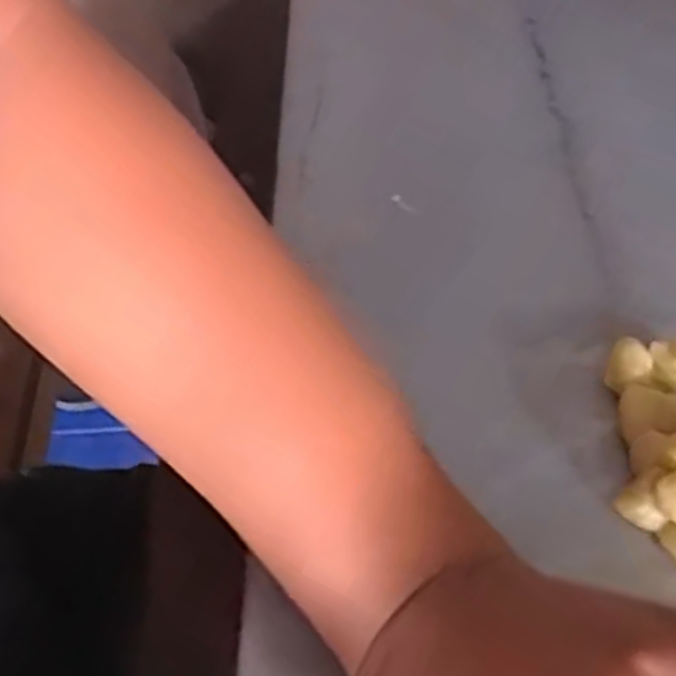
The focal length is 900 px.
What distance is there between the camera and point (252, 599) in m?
0.310

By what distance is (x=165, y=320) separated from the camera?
0.288 meters

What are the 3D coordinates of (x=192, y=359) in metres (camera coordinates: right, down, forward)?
(-0.046, 0.006, 0.289)

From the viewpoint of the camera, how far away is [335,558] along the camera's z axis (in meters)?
0.274

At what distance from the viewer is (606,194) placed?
451mm

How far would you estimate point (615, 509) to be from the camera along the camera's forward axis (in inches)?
13.15

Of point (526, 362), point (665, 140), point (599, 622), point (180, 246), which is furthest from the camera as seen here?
point (665, 140)

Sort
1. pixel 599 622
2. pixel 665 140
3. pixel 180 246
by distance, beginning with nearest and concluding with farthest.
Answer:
pixel 599 622
pixel 180 246
pixel 665 140

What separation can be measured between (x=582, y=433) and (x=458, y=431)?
0.049 meters

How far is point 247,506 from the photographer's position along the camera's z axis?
291 mm

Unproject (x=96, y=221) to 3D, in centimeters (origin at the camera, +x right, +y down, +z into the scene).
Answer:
(-7.7, -3.7, 28.6)

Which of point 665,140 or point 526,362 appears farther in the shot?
point 665,140

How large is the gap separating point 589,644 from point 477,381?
0.160m

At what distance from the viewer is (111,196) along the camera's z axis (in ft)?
0.937

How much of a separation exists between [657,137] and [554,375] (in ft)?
0.610

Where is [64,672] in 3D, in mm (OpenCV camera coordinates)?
(-112, 137, 385)

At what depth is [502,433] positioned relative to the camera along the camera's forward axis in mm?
363

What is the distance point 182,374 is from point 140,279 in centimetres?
3.3

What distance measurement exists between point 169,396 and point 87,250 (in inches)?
2.10

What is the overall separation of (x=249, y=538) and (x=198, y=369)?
5.6cm

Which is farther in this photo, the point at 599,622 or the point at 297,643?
the point at 297,643

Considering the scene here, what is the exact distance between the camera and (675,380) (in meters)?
0.360

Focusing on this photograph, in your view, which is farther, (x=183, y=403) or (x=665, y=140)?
(x=665, y=140)
